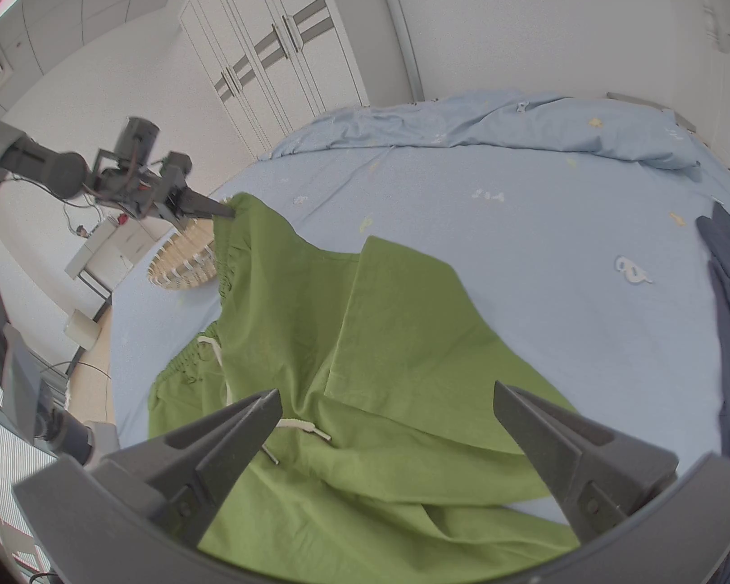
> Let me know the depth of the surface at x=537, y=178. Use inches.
12.1
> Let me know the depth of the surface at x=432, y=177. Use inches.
15.7
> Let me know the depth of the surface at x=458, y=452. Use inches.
5.4
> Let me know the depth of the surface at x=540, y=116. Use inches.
13.9
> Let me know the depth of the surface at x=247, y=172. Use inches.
38.5
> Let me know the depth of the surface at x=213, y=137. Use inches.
72.7
